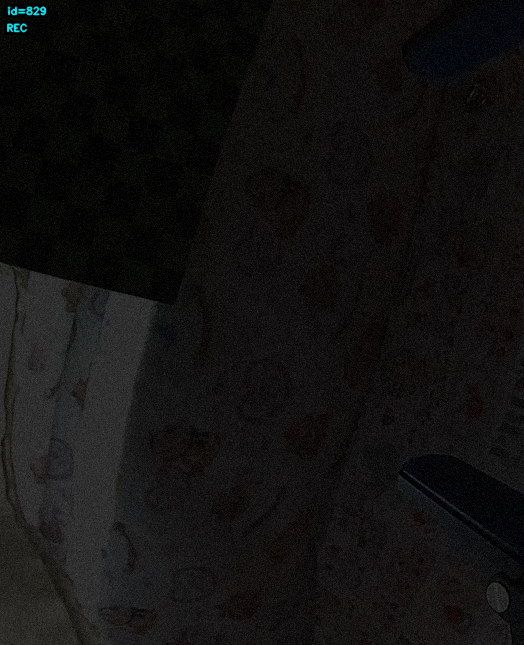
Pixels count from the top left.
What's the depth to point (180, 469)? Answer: 8.6 inches
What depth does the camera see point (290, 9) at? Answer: 7.2 inches
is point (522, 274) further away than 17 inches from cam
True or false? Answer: false
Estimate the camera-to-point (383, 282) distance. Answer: 9.8 inches
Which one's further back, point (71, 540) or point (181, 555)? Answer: point (71, 540)
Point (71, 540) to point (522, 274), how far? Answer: 12.8 inches
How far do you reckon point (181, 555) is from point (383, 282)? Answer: 7.7 inches
